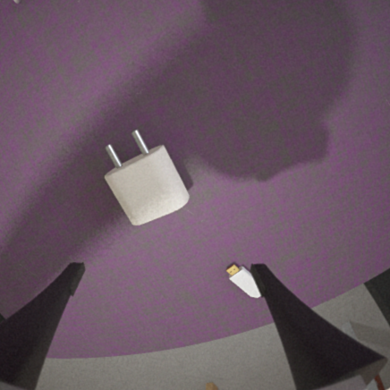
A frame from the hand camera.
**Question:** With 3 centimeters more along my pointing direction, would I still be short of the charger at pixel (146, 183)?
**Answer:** yes

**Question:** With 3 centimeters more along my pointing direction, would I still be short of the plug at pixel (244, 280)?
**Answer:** yes

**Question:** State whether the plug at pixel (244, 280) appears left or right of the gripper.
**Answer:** right

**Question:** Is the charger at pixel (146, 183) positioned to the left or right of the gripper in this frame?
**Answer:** left

